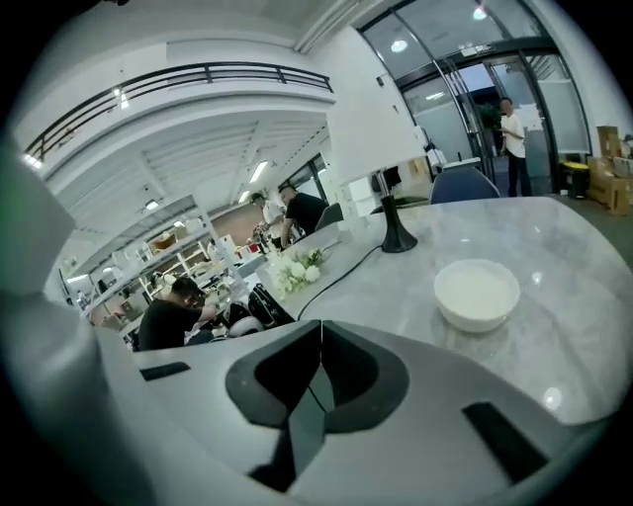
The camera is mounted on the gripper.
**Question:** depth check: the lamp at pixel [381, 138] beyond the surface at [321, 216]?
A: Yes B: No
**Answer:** B

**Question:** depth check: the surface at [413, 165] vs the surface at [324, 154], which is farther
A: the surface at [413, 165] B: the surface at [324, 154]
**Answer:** B

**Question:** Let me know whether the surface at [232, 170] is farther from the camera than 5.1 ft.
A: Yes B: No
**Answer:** A

